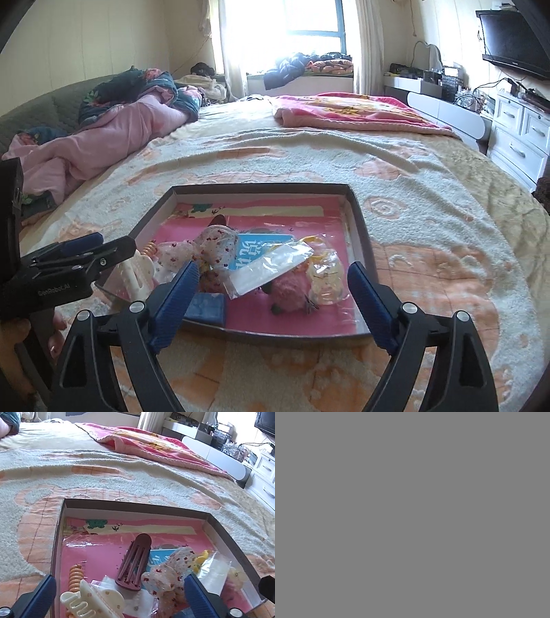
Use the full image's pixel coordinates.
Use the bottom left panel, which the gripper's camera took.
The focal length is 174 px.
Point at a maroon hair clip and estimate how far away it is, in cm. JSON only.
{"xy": [135, 561], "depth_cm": 22.0}
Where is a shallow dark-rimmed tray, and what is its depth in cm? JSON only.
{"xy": [221, 534], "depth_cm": 30.5}
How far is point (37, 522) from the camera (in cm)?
26.6
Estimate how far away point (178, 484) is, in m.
0.528
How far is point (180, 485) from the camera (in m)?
0.525
